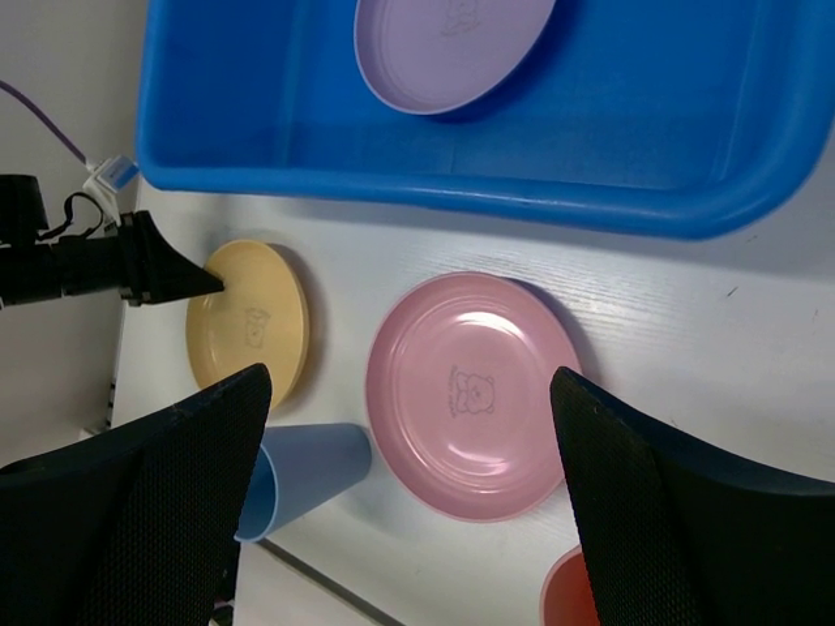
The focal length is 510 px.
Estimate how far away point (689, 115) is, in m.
0.346
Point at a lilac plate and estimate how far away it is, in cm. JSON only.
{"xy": [431, 55], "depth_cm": 45.0}
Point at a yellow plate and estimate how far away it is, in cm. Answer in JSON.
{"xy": [253, 322], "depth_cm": 58.2}
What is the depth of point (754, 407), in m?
0.324
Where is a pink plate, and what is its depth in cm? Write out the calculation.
Pixel: (467, 352)
Edge pixels: (452, 515), (486, 275)
Span in the image = √((486 - 452)² + (515 - 275)²) = 242 px
Physical span ≈ 19.9 cm
Distance from the camera = focal length · physical span / span in the image = 510 · 19.9 / 242 = 41.9 cm
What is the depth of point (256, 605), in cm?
56.2
